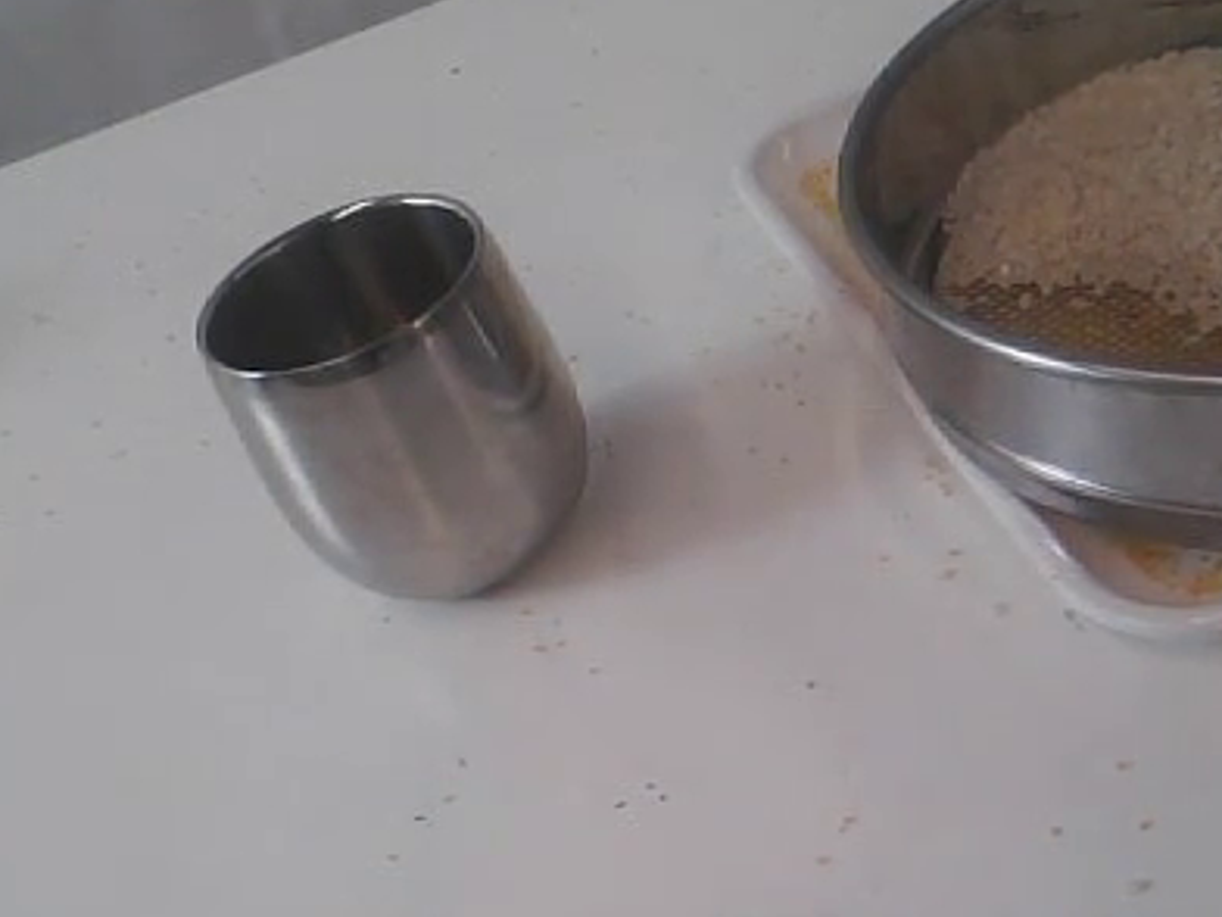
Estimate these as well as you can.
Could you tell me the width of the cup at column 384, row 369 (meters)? approximately 0.070 m
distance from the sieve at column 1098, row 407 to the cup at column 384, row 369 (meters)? approximately 0.145 m
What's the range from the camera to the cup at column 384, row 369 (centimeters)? approximately 31.8 cm
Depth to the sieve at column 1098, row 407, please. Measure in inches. approximately 11.0 in
